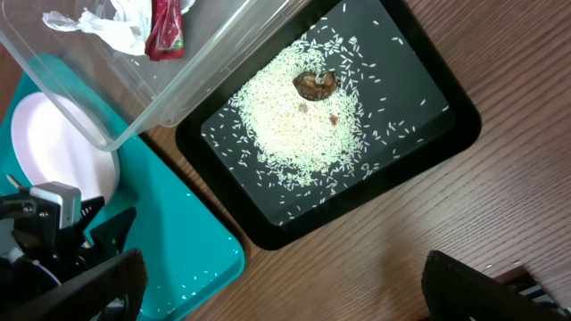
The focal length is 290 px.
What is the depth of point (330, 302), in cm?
40.2
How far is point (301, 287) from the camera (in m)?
0.407
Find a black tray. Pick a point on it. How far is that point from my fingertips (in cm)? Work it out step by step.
Where the fingertips would meet: at (282, 265), depth ≈ 9.5 cm
Black tray: at (447, 133), depth ≈ 28.8 cm
Forward = object depth - fingertip depth = 28.8 - 9.5 = 19.3 cm
Right of the fingertips ≈ 16.5 cm
Down from the fingertips ≈ -6.1 cm
Distance = √(forward² + right² + down²) = √(19.3² + 16.5² + (-6.1)²) = 26.1 cm
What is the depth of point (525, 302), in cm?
6.1
